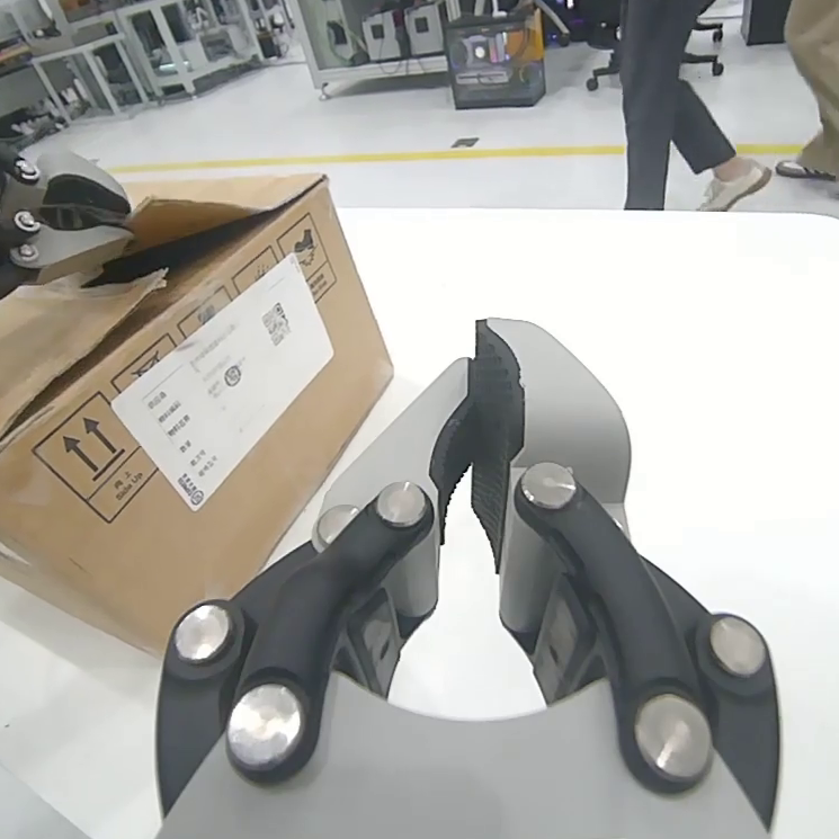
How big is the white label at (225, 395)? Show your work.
Real span ~ 12.4 cm
Edge pixels: (151, 458), (320, 316)
Span in the image = sqrt((320 - 151)**2 + (458 - 316)**2) = 221 px
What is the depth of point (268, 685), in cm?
6.2
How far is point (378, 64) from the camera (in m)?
3.226
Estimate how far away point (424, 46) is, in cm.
311.3
